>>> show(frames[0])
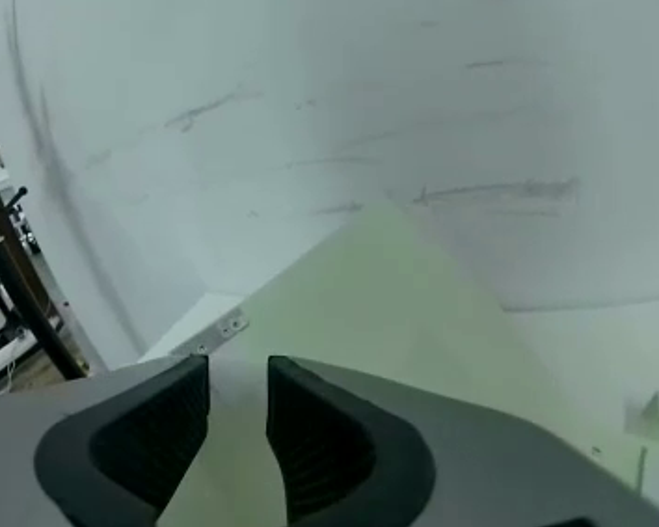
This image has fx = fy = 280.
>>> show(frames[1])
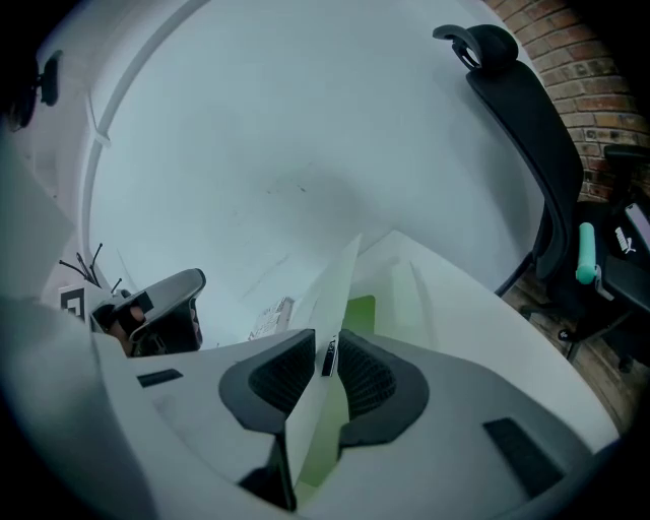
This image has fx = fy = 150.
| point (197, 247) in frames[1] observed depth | 45 cm. |
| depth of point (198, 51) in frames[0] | 25 cm. |
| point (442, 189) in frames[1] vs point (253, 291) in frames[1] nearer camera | Point (442, 189) in frames[1]. |
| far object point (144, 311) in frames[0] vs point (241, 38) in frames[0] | Point (144, 311) in frames[0]. |
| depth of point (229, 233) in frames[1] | 43 cm. |
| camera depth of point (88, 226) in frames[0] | 51 cm. |
